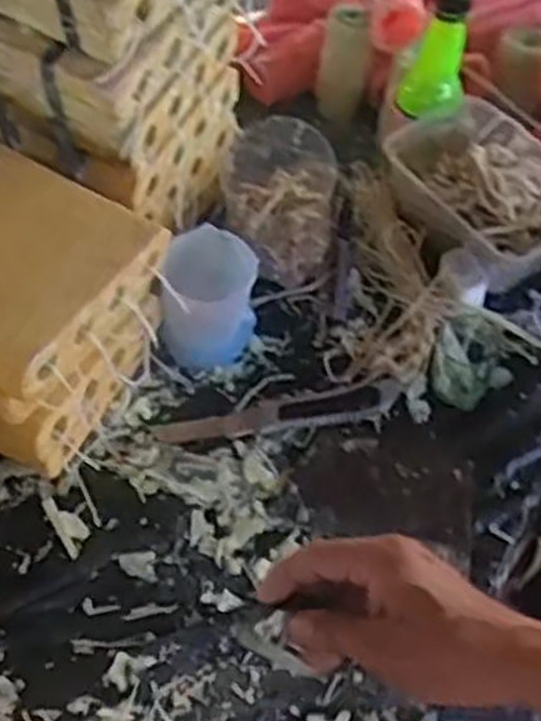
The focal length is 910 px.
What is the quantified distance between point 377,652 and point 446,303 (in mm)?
387

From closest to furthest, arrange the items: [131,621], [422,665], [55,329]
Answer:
[422,665]
[55,329]
[131,621]

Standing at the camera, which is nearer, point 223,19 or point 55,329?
point 55,329

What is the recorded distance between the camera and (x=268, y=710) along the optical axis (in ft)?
2.031

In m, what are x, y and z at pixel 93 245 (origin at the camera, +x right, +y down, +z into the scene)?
(-0.122, -0.079, 0.624)

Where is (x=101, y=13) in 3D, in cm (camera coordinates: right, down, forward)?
(-11.4, -23.4, 61.6)

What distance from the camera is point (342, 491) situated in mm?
714

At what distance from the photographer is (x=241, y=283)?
75.5cm

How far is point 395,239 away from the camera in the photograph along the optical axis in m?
0.844

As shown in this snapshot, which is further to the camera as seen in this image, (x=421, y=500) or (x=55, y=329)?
(x=421, y=500)

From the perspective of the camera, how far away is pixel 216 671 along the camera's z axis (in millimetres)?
632

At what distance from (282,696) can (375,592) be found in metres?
0.171

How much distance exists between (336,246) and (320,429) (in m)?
0.188

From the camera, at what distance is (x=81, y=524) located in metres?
0.689

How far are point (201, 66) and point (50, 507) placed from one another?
37.3 cm

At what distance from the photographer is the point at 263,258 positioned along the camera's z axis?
0.787 meters

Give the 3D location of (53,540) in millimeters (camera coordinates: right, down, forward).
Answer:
(-166, 137, 680)

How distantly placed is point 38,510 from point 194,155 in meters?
0.332

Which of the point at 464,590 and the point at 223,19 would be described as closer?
the point at 464,590

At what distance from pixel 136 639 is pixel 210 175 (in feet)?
1.403

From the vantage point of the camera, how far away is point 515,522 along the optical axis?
0.705 m

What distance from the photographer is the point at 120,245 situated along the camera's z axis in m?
0.630

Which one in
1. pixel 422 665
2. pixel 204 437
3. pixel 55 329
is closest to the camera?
pixel 422 665
